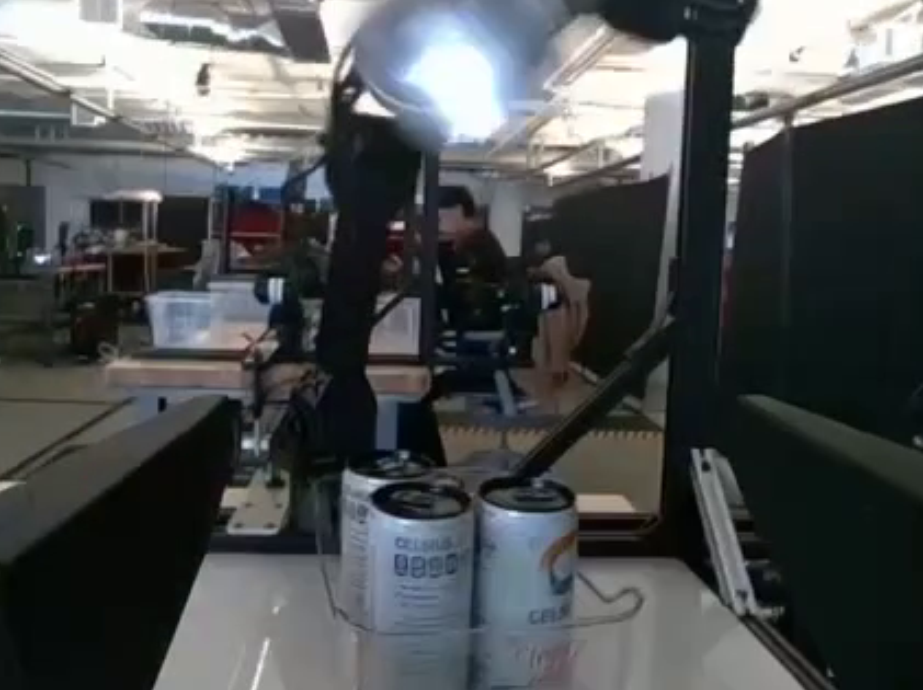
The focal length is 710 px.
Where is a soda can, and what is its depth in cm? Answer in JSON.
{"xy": [424, 518], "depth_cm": 36.0}
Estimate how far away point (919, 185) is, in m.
2.64
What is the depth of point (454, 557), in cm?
36.2
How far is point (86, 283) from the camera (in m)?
5.20
